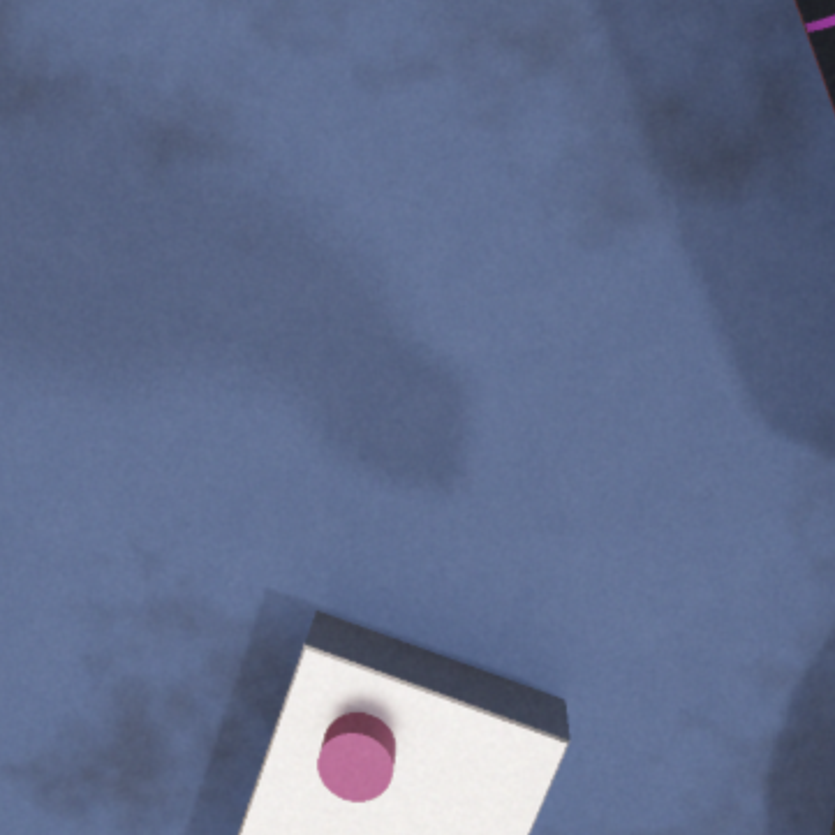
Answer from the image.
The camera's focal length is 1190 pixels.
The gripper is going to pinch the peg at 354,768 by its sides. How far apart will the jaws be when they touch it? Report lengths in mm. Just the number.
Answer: 12
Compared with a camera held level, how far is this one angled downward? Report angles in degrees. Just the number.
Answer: 75
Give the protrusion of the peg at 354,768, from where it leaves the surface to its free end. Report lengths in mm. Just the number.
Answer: 7
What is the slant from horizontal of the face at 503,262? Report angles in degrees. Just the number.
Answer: 0
